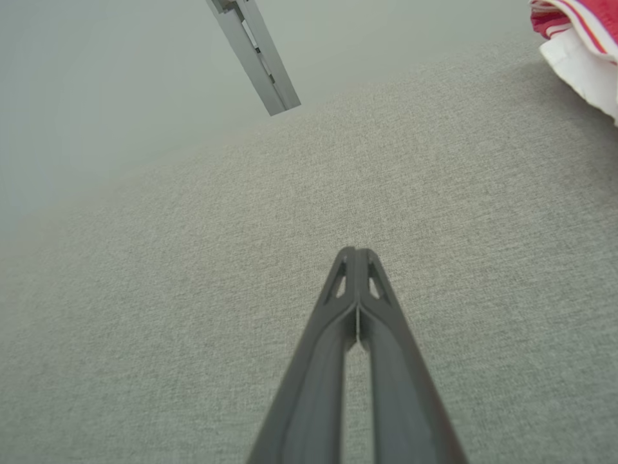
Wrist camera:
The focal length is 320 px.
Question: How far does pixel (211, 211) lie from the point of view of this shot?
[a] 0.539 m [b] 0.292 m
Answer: b

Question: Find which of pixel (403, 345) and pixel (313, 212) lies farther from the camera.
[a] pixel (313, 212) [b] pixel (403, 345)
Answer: a

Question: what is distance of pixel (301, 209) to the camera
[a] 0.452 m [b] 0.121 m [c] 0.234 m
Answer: c

